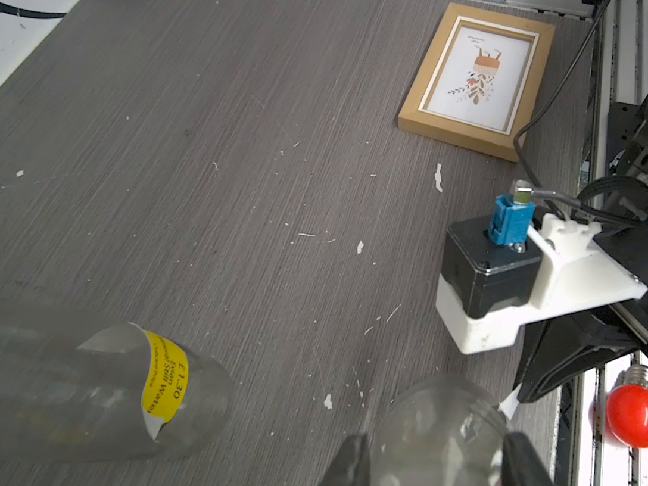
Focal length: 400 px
Input: dist the surface at column 189, row 21 to the surface at column 299, row 279?
Output: Around 15.5in.
Input: dist the surface at column 639, row 288 to the surface at column 215, row 452?
Output: Around 13.1in.
Input: dist the surface at column 137, row 345 to the surface at column 570, row 352?
Output: Around 9.6in.
Input: Is the surface at column 189, row 21 nearer than 50in to the camera or not?
Output: yes
